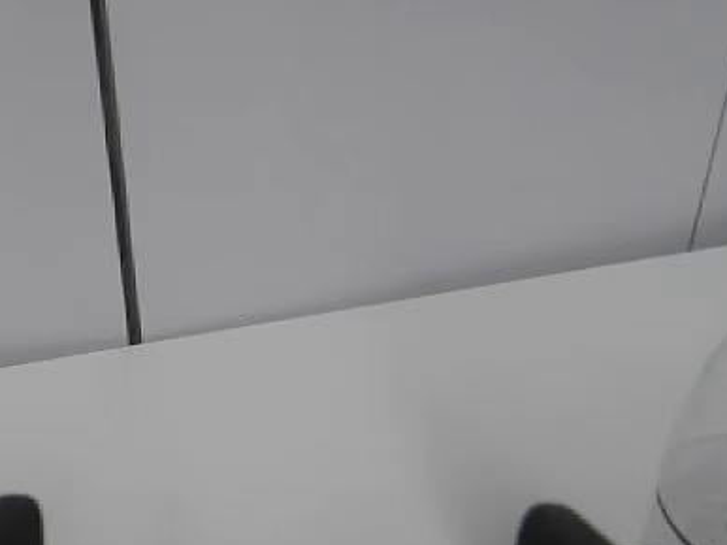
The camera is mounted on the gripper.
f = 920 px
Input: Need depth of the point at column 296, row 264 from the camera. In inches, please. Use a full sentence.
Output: The point at column 296, row 264 has a depth from the camera of 22.2 in.
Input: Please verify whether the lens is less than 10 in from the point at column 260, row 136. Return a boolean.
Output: False
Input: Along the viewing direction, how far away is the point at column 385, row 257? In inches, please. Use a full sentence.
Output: As far as I can tell, the point at column 385, row 257 is 23.1 in from the camera.
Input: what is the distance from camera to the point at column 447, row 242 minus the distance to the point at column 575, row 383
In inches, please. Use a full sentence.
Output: Along the optical axis, the point at column 447, row 242 is offset behind the point at column 575, row 383 by 3.3 in.
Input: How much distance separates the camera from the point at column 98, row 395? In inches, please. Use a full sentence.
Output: The scene depth at the point at column 98, row 395 is 19.2 in.
